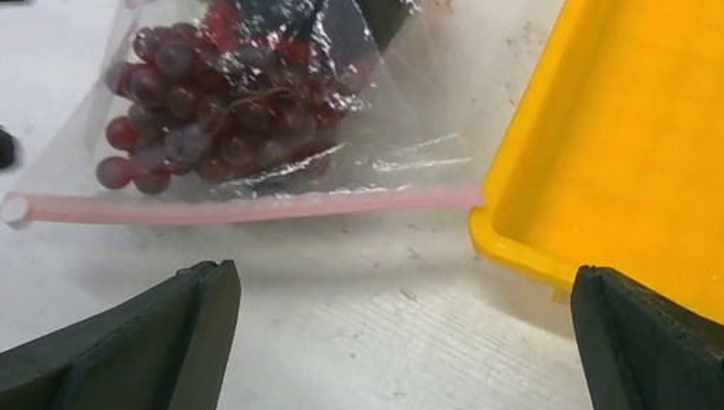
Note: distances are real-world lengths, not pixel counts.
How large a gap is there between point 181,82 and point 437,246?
0.545 feet

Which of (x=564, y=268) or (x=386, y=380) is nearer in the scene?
(x=564, y=268)

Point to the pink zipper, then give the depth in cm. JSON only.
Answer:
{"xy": [243, 209], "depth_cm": 31.4}

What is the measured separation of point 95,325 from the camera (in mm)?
103

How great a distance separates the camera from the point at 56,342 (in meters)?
0.10

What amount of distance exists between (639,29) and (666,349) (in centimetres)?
34.7

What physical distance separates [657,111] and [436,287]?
171 millimetres

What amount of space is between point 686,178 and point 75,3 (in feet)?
1.54

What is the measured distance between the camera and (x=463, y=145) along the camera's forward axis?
1.247 ft

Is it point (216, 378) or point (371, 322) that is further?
point (371, 322)

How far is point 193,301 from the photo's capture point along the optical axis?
12.5 cm

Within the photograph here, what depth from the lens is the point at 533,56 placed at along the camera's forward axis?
395 millimetres

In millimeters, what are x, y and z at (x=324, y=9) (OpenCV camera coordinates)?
(-18, -96, 304)

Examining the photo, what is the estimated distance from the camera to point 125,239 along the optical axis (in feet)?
1.34

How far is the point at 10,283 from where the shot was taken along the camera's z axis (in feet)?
1.36

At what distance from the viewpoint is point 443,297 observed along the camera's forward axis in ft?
1.13

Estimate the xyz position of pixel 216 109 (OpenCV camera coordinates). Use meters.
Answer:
(-0.073, -0.048, 0.319)

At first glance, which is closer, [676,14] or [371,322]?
[371,322]
